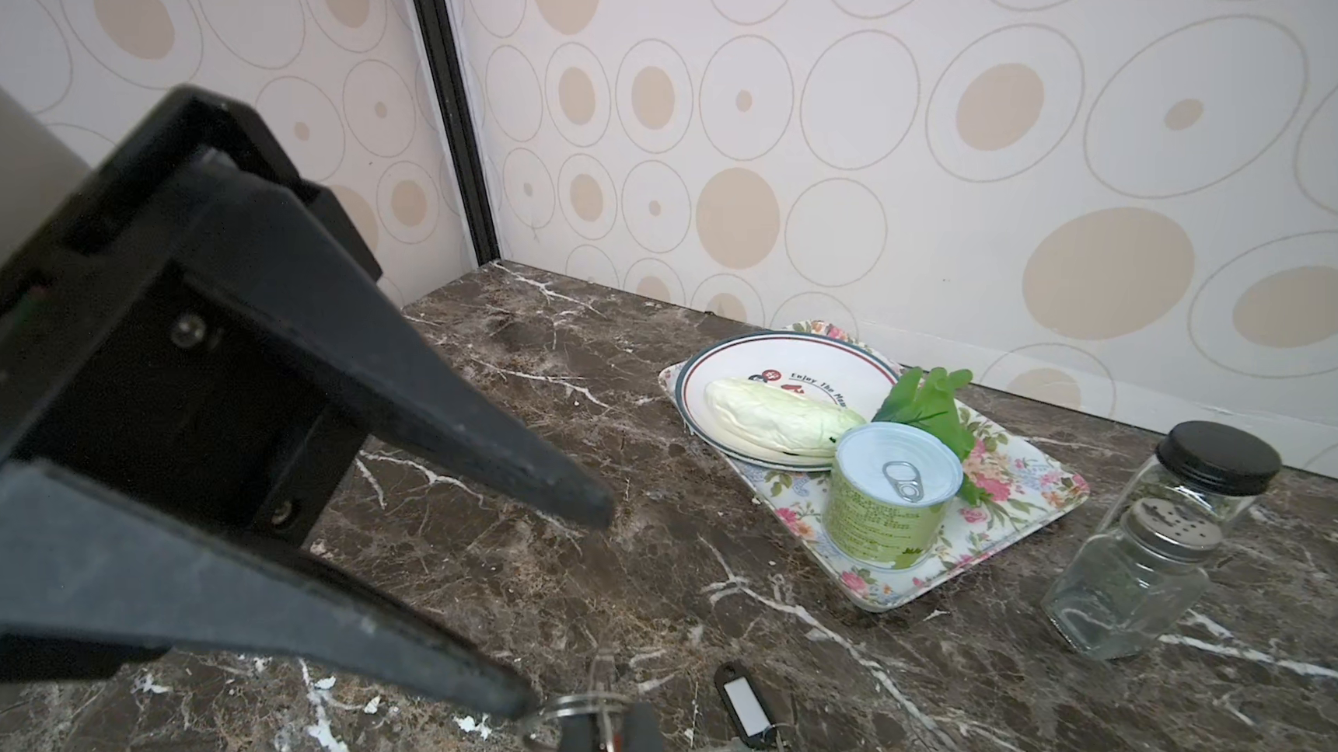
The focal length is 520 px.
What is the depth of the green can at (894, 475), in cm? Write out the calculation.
Physical size ≈ 9.3 cm
Opposite edges: (857, 561), (915, 428)
Apparent size = sqrt((915 - 857)^2 + (561 - 428)^2) = 145 px
Distance = focal length * physical size / apparent size = 520 * 9.3 / 145 = 33.4 cm
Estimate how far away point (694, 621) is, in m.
0.342
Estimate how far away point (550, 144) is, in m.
0.712
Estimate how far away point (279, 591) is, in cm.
7.5
